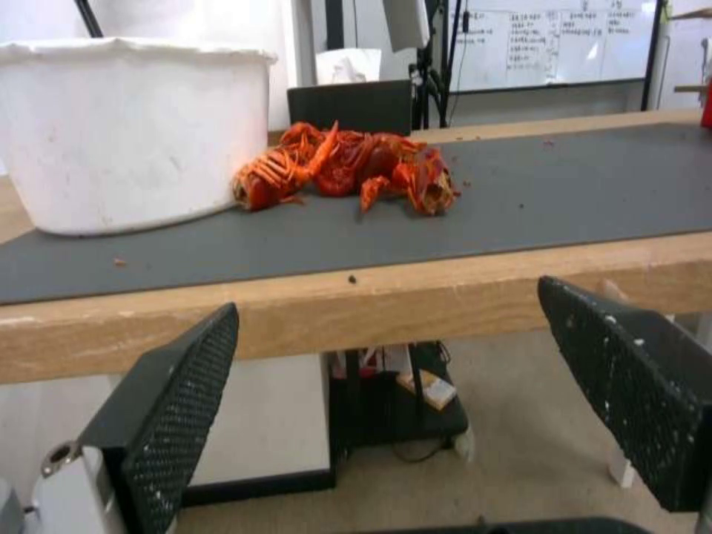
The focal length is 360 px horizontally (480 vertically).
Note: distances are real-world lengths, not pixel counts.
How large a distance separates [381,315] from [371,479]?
1.02 m

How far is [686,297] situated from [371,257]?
0.14 meters

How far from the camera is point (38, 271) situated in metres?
0.20

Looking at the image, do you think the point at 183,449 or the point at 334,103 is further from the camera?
the point at 334,103

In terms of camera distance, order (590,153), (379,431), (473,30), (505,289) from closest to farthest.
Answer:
1. (505,289)
2. (590,153)
3. (379,431)
4. (473,30)

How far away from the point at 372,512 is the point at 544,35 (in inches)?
103.12

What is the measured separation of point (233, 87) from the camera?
0.26 m

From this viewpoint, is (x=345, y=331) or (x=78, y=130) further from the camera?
(x=78, y=130)

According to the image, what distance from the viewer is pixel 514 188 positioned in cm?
27.7

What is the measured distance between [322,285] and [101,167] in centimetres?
17.2

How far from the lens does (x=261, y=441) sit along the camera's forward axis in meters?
1.01

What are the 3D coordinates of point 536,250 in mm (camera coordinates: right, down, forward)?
(92, -7, 177)

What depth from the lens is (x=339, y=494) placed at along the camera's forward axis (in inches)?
40.91

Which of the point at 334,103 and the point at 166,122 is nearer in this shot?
the point at 166,122

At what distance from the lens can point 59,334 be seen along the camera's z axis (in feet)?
0.51

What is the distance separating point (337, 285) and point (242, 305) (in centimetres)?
4.2

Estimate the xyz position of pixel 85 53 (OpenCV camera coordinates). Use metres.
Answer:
(-0.152, -0.093, 0.203)

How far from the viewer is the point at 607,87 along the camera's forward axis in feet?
9.37

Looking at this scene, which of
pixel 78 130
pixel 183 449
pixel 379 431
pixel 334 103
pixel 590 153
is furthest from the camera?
pixel 379 431

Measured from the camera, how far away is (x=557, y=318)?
0.11 meters

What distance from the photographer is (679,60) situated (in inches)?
97.94

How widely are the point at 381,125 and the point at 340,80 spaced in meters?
0.11

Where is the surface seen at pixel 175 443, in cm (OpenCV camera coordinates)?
(-4.0, 3.0, 8.1)
